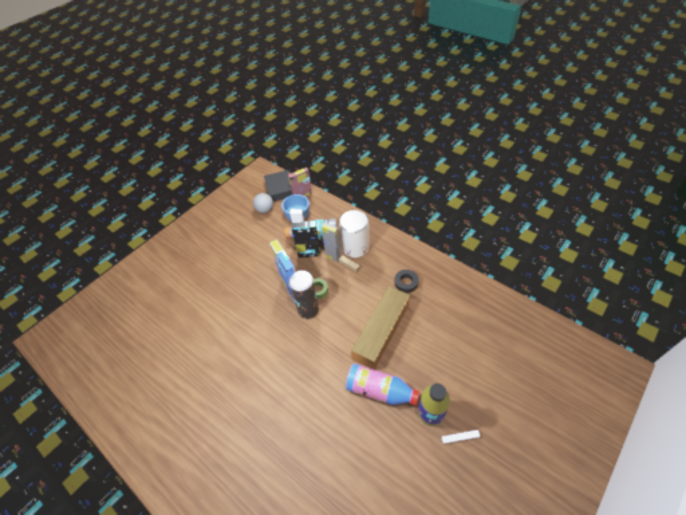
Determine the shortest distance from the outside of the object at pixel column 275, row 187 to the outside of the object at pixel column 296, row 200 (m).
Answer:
0.031 meters
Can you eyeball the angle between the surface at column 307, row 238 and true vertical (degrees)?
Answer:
0°
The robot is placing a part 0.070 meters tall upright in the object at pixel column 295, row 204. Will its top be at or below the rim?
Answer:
no
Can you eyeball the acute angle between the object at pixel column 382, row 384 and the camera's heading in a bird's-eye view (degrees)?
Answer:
65°
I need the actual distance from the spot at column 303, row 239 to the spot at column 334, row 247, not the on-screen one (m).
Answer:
0.082 meters
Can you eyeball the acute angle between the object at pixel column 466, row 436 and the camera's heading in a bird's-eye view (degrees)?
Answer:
86°
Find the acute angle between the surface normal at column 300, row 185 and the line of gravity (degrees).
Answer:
90°
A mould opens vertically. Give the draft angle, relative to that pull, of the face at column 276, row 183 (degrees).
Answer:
90°
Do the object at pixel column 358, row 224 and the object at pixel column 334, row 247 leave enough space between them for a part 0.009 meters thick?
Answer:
yes
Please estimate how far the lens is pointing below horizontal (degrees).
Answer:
52°
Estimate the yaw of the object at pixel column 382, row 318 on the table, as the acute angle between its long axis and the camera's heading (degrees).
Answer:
34°
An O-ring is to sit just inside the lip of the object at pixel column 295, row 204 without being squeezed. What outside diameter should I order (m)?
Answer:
0.072 meters
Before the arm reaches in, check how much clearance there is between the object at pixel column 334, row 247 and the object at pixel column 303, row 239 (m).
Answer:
0.015 meters
